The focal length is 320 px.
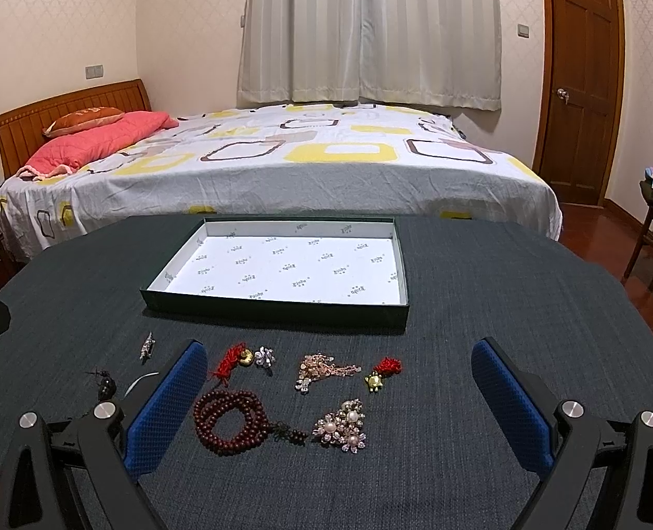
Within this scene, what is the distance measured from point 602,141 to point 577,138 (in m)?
0.277

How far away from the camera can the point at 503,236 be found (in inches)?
21.11

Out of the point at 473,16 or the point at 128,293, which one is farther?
the point at 473,16

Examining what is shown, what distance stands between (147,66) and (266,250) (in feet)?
7.681

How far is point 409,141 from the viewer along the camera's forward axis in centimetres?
85.0

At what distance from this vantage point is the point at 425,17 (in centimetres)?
141.7

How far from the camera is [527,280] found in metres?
0.409

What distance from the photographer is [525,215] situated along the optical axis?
24.58 inches

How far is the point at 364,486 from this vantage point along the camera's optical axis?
0.202 metres

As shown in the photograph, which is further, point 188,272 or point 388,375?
point 188,272

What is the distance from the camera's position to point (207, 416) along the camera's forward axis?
25.5cm

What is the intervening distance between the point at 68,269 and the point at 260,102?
5.709 feet

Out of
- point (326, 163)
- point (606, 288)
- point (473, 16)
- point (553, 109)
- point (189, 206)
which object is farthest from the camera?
point (553, 109)

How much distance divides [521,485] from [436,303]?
0.801 ft

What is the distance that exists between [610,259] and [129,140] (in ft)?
8.811

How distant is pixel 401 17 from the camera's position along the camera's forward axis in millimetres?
1443

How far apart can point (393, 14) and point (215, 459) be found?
209.8cm

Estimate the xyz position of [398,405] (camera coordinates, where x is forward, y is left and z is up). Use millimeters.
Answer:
(264, -64, -127)

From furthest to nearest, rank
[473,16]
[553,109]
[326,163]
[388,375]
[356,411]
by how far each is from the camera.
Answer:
[553,109] → [473,16] → [326,163] → [388,375] → [356,411]

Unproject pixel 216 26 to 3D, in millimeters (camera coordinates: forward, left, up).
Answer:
(1645, 779, 1611)

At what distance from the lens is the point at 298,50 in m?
1.626

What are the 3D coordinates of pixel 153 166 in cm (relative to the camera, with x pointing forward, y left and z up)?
(80.8, 51.1, 28.3)

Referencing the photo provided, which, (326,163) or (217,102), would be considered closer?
(326,163)
